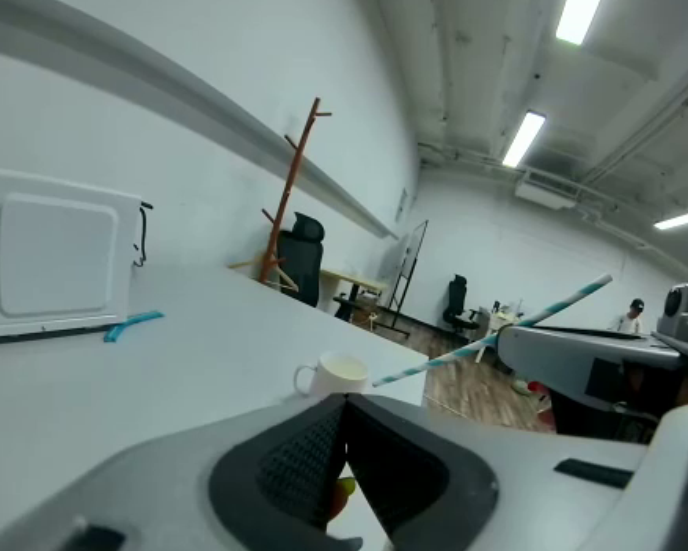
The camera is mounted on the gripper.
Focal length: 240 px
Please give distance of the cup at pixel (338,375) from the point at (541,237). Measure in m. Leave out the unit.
4.68
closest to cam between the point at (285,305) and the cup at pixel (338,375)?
cup at pixel (338,375)
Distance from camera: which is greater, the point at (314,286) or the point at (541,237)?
point at (541,237)
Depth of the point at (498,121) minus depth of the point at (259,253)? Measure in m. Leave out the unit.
1.05
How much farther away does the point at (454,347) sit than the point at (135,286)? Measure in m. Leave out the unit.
2.81
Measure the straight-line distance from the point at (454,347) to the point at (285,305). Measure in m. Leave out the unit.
3.31
